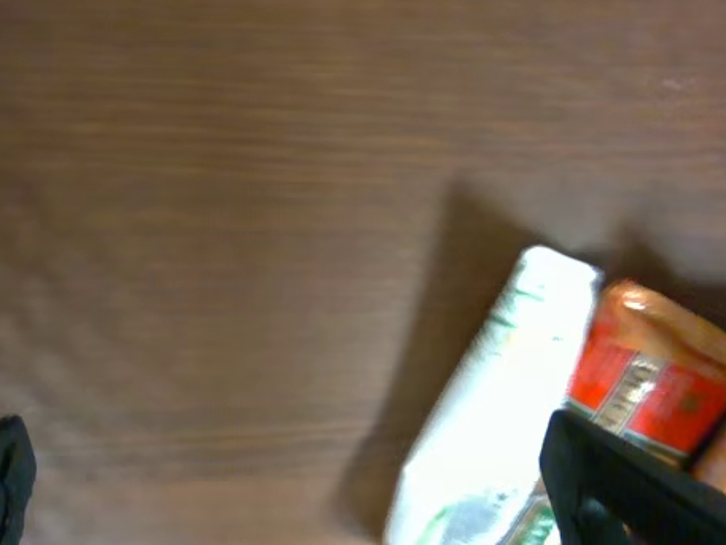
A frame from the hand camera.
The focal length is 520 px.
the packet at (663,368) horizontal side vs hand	right
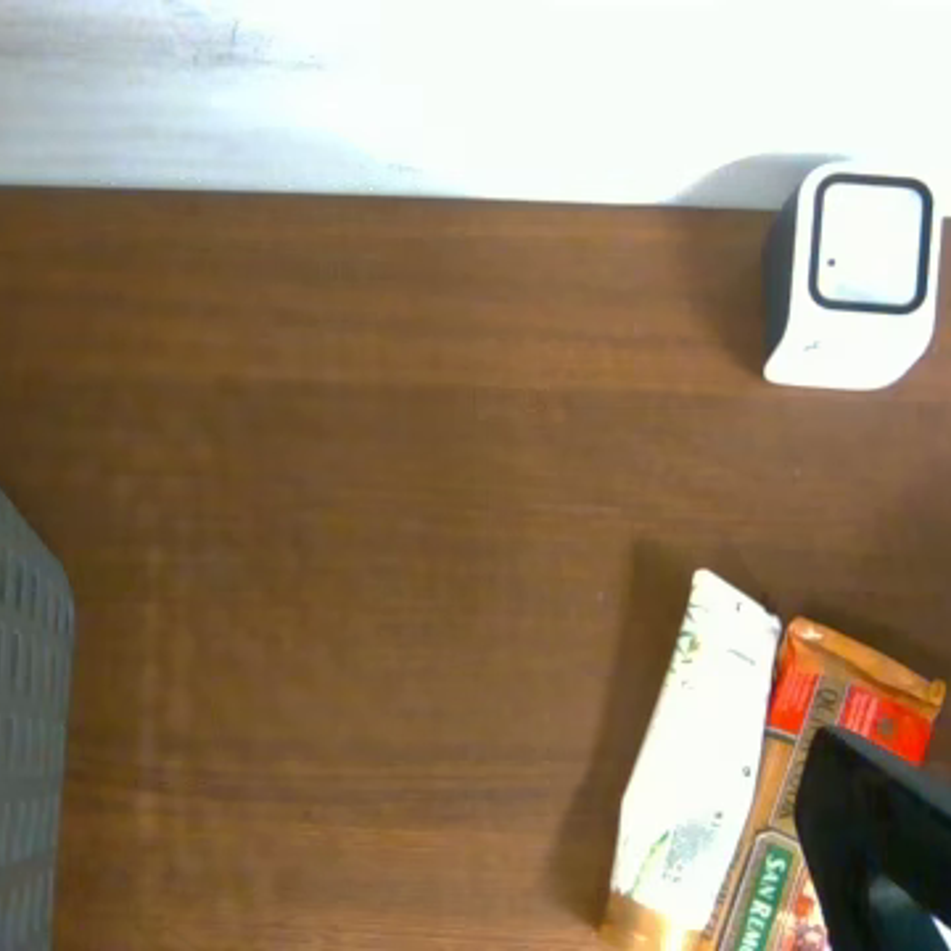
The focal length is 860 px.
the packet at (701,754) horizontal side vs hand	right
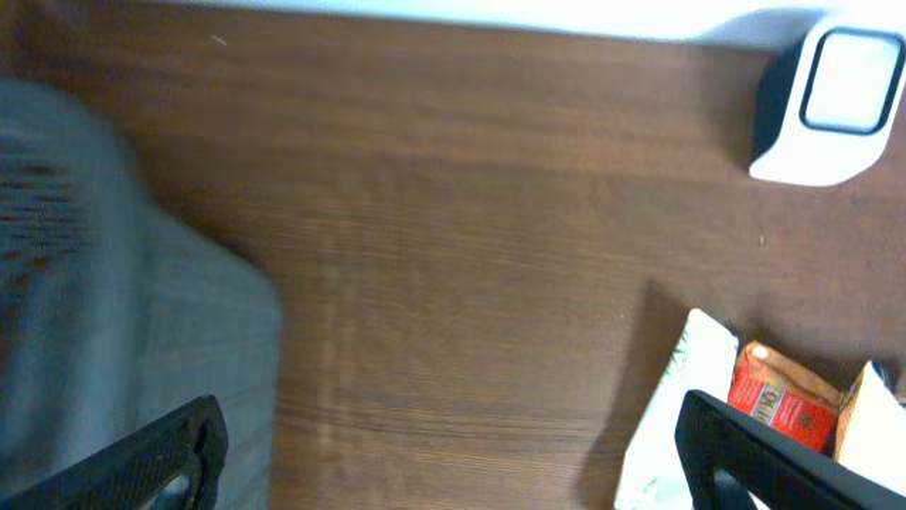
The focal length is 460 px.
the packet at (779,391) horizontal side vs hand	right
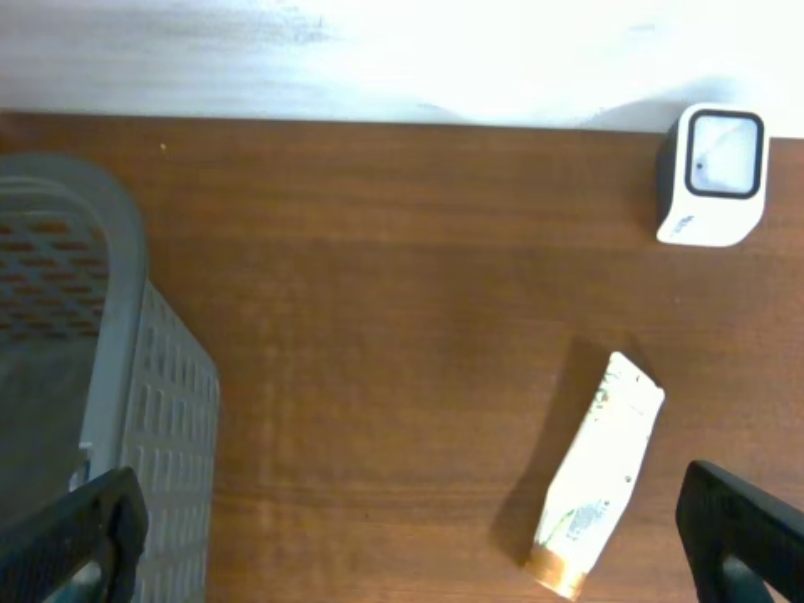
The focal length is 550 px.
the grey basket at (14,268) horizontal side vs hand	left
